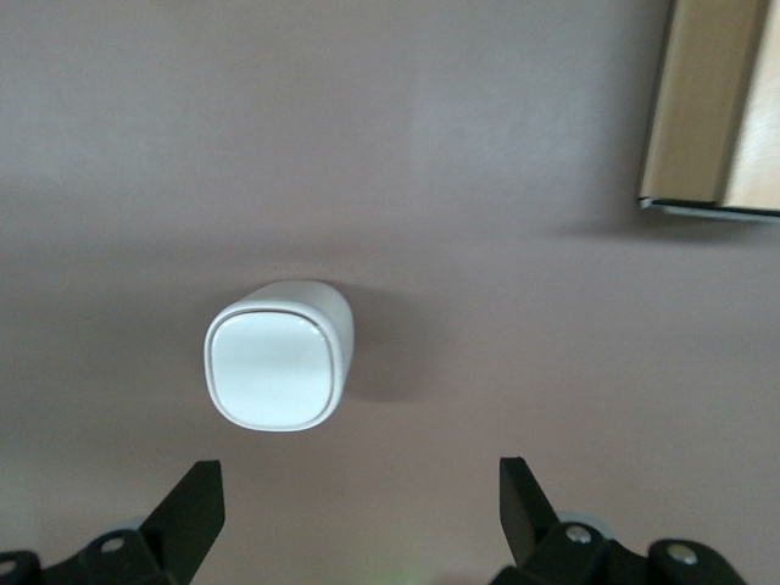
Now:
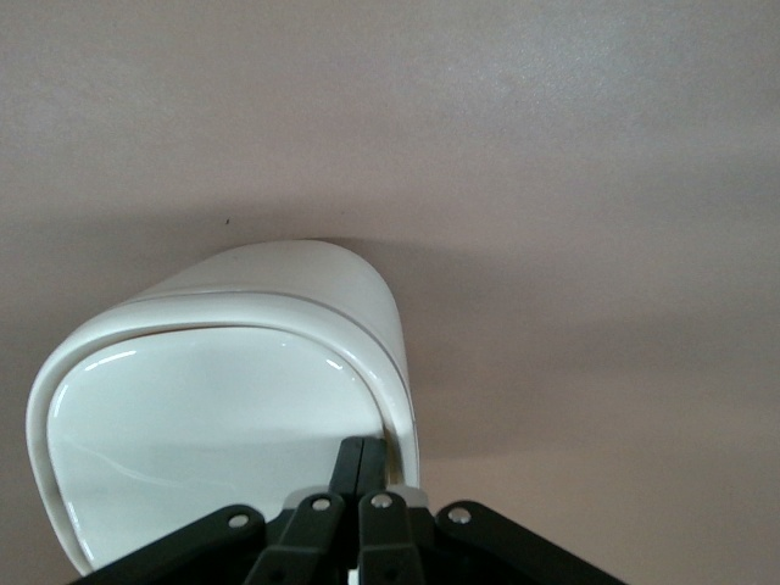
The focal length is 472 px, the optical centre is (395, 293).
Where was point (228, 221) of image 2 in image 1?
[280, 266]
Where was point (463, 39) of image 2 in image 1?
[391, 197]
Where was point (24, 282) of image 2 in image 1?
[182, 286]
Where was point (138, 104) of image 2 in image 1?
[247, 212]
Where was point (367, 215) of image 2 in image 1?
[344, 269]
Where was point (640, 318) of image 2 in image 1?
[474, 329]
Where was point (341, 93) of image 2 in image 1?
[337, 215]
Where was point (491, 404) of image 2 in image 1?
[401, 367]
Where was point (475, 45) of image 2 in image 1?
[396, 200]
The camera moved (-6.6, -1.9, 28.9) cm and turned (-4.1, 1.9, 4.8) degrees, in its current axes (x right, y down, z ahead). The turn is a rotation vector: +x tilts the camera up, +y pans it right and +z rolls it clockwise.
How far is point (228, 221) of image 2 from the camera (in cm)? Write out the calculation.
Same point in image 1: (280, 266)
Lens distortion: small
Corrected for the turn = (280, 266) rotated by (4.1, -1.9, -4.8) degrees = (259, 242)
Parallax in x = 259 - 228 = 31 px
Pixels from centre = 259 - 395 = -136 px
Depth = (focal length × move right - pixels from centre × move ahead) / parallax = (472 × (-6.6) - (-136) × 28.9) / 31 = (-3115.2 - (-3930.4)) / 31 = 815.2 / 31 = 26.3 cm
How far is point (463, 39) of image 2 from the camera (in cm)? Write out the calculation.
Same point in image 1: (391, 197)
Lens distortion: small
Corrected for the turn = (391, 197) rotated by (4.1, -1.9, -4.8) degrees = (366, 163)
Parallax in y = 163 - 39 = 124 px
Pixels from centre = 163 - 293 = -130 px
Depth = (focal length × move down - pixels from centre × move ahead) / parallax = (472 × (-1.9) - (-130) × 28.9) / 124 = (-896.8 - (-3757)) / 124 = 2860.2 / 124 = 23.1 cm
